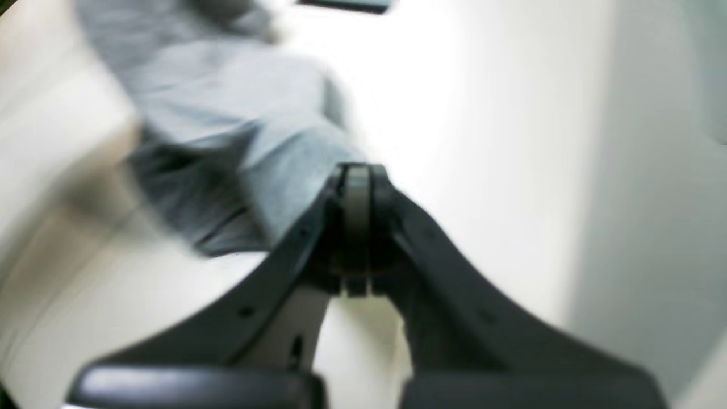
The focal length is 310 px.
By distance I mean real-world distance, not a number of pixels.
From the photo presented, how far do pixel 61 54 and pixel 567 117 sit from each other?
818mm

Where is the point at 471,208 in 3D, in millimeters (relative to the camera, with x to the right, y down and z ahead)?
(103, 4, 298)

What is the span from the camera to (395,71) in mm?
422

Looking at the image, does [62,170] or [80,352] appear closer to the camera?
[80,352]

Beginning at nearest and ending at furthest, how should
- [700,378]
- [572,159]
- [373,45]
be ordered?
1. [700,378]
2. [572,159]
3. [373,45]

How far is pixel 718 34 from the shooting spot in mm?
406

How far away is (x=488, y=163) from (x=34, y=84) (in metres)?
0.714

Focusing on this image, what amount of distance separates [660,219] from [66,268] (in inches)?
22.23

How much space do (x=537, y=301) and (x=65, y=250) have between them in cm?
45.5

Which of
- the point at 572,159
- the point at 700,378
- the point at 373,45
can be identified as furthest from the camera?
the point at 373,45

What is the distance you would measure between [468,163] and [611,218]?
136mm

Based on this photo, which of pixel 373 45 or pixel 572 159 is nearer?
pixel 572 159

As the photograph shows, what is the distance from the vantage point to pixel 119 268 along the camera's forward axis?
302mm

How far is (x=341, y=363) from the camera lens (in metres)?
0.242

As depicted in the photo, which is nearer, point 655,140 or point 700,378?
point 700,378

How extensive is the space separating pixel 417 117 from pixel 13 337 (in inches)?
17.81

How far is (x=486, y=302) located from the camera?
5.9 cm

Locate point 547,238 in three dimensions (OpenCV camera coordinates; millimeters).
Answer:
(163, 30, 275)

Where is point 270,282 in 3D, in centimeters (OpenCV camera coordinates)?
(-2.0, 1.6, 6.6)

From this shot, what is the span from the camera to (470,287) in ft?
0.205

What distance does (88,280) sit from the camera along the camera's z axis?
29.8 centimetres

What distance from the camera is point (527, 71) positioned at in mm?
398

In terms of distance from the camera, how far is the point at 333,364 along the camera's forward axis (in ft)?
0.794
